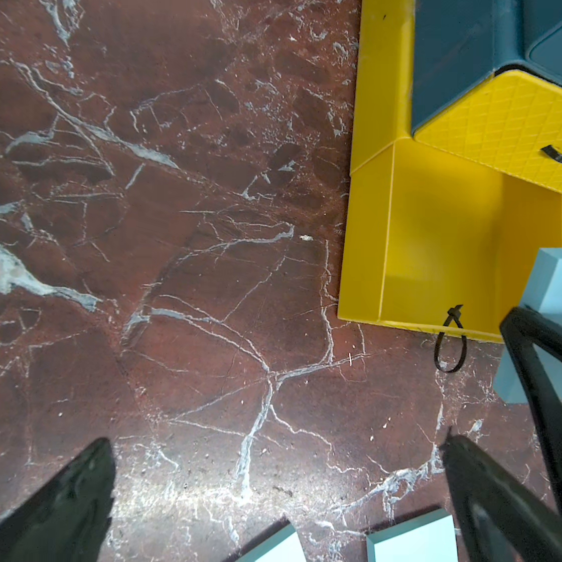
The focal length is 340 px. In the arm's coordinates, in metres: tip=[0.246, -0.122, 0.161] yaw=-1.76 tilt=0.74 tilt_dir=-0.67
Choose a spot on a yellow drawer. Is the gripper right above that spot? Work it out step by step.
Yellow drawer: pixel (516, 115)
Going straight down, the gripper lands at: (194, 376)
Offset right in the picture ≈ 0.153 m
Offset up in the picture ≈ 0.143 m
Picture right, in the arm's axes = (cos(yaw), sin(yaw)) = (cos(-1.76), sin(-1.76)) = (-0.188, -0.982)
Picture up, in the arm's axes = (-sin(yaw), cos(yaw)) = (0.982, -0.188)
Move = offset right · picture right + offset up · picture up = 0.153 · (-0.188, -0.982) + 0.143 · (0.982, -0.188) = (0.112, -0.177) m
Goal = tip + move = (0.246, -0.122) + (0.112, -0.177) = (0.358, -0.299) m
Distance to move = √(0.112² + (-0.177)²) = 0.209 m
Lined up (within 0.02 m)? 0.209 ≥ 0.02, so no
